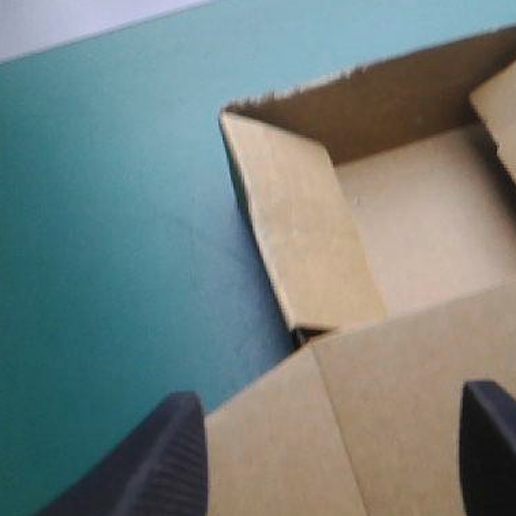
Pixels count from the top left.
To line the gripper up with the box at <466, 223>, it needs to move 4.6in right.
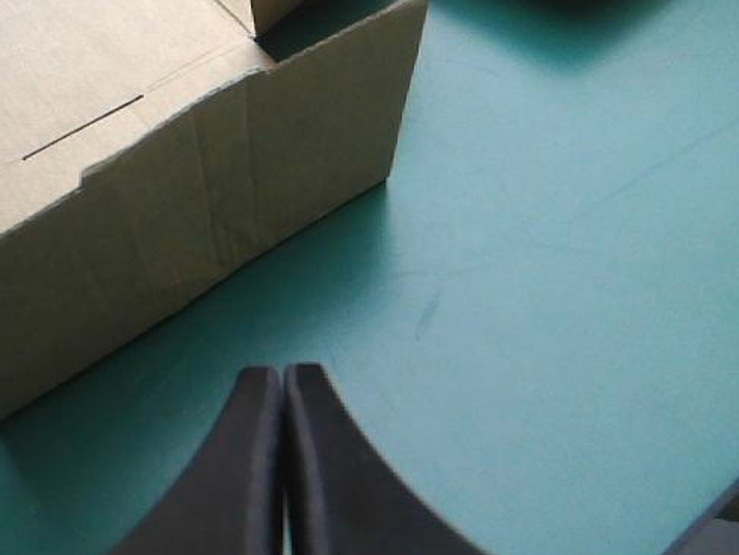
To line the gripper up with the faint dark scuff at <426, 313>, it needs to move 2.3in right.
